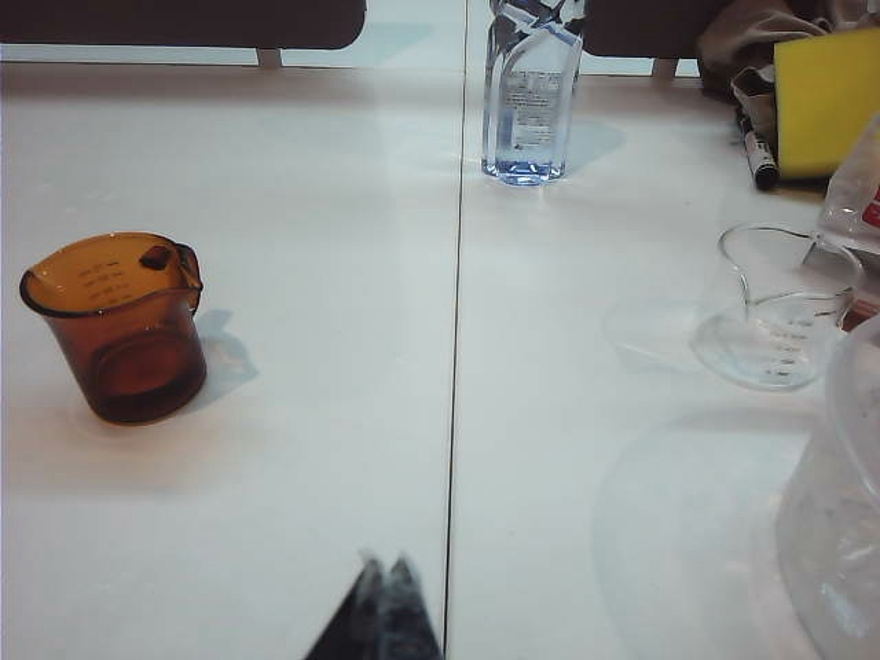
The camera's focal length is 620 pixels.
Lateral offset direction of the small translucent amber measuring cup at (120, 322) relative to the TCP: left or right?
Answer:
Left.
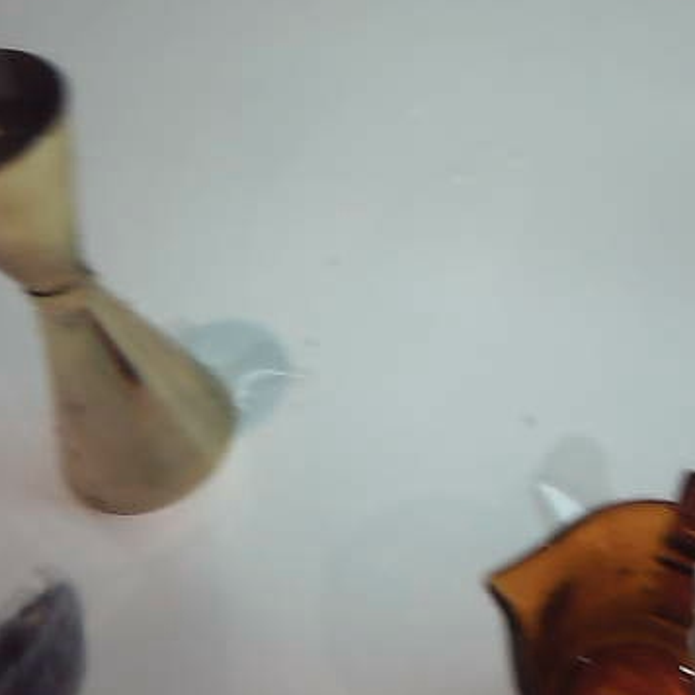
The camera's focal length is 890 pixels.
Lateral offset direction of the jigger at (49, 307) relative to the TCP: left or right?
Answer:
Left.
